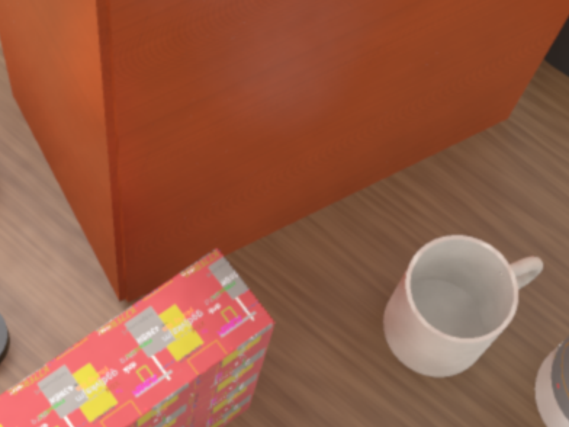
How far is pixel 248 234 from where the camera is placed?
0.94m

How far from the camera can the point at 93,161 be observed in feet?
2.44

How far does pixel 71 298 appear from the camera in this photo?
36.53 inches

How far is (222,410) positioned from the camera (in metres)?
0.84

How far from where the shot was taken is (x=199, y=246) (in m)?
0.90

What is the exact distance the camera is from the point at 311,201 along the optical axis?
944mm
